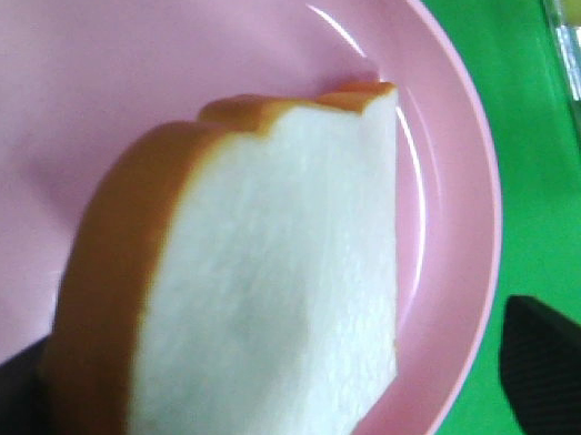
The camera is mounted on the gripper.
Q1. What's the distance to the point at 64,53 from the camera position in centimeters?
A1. 15.4 centimeters

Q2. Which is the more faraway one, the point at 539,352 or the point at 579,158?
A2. The point at 579,158

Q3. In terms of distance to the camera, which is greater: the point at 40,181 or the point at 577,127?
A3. The point at 577,127

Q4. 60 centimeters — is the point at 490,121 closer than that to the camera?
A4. Yes

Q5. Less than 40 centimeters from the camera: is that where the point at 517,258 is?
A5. Yes

